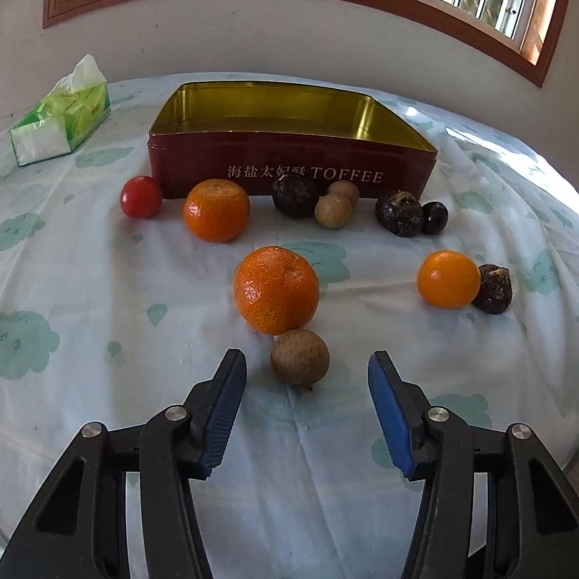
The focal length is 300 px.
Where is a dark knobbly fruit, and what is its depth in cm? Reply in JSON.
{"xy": [399, 212], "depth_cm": 20.1}
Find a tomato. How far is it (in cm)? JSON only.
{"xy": [140, 195], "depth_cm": 16.6}
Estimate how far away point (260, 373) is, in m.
0.129
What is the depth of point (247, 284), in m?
0.124
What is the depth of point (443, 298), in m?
0.158
